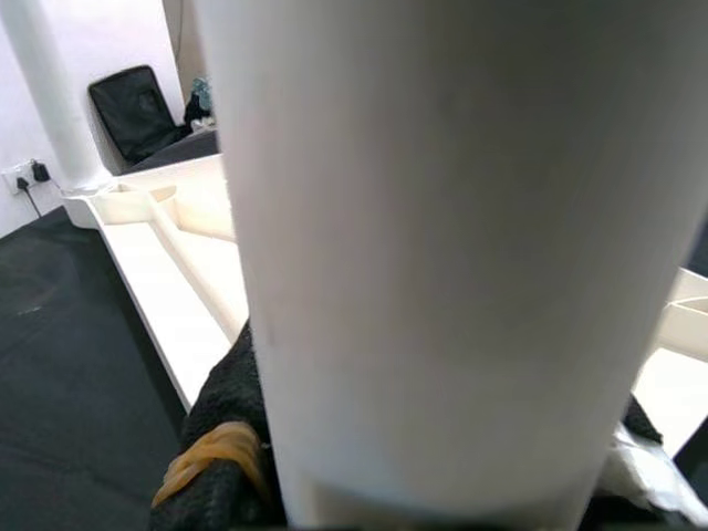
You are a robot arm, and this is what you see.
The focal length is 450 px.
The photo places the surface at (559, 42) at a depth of 3.9 centimeters.
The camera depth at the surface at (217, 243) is 38.1 centimeters.
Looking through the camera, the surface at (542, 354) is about 5.1 centimeters away.
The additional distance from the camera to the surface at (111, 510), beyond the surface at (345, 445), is 15.1 centimeters.
